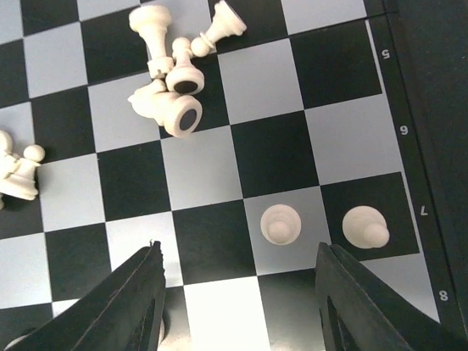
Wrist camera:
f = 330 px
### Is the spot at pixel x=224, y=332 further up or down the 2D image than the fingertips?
Down.

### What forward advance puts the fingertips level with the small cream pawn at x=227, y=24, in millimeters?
About 71 mm.

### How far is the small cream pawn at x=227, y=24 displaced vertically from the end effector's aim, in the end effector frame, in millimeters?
Up: 58 mm.

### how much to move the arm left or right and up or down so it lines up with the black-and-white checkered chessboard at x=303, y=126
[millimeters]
Right: 26 mm, up: 20 mm.

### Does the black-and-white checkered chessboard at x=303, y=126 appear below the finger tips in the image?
No.

